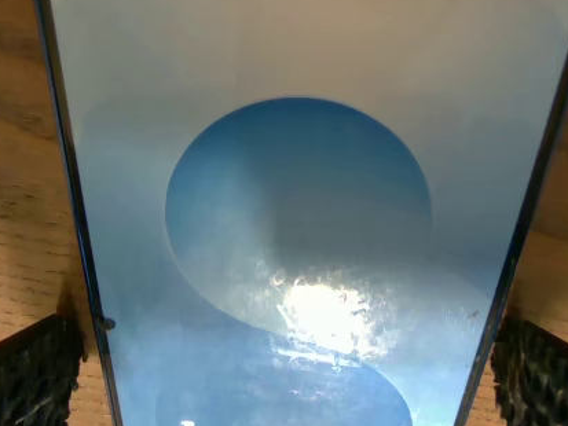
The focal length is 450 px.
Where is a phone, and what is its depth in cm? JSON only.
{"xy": [310, 80], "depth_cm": 7.0}
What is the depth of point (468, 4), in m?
0.066
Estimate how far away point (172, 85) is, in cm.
7.1
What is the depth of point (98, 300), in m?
0.091
